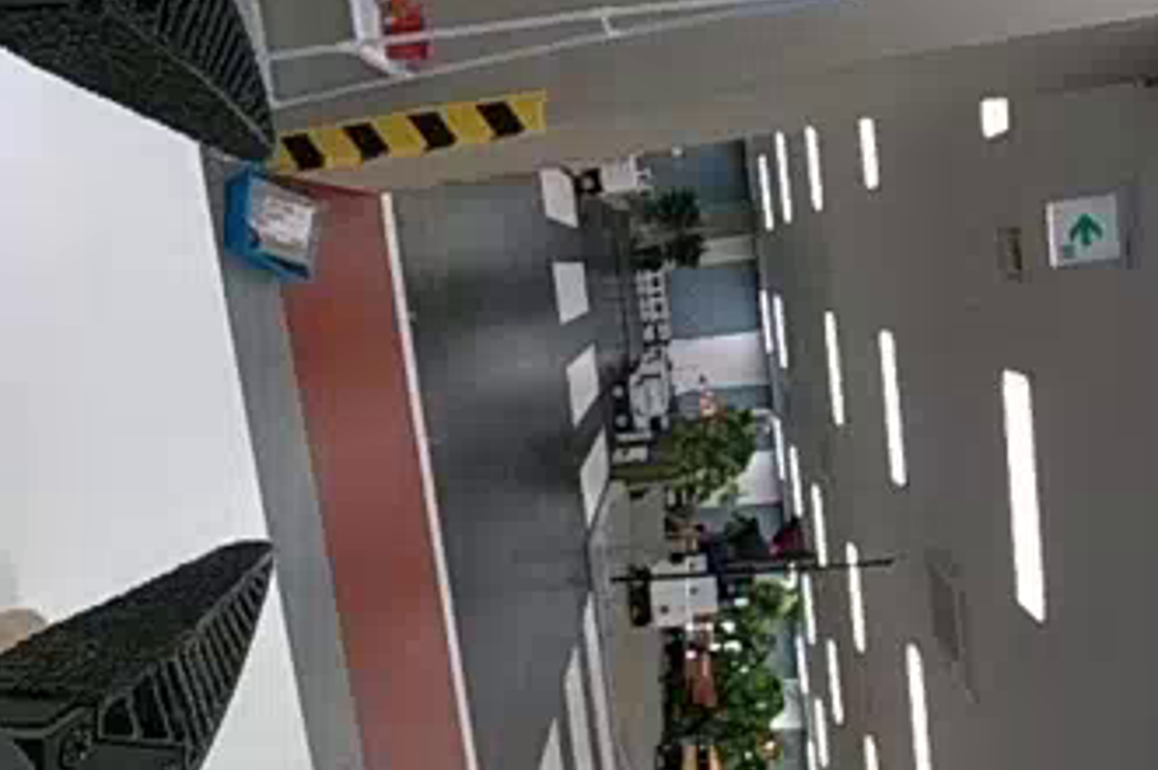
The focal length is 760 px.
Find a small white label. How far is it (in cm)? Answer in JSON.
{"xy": [1086, 239], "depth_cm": 266.5}
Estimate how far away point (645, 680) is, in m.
8.861
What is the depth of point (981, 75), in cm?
211.4
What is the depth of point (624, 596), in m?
7.932
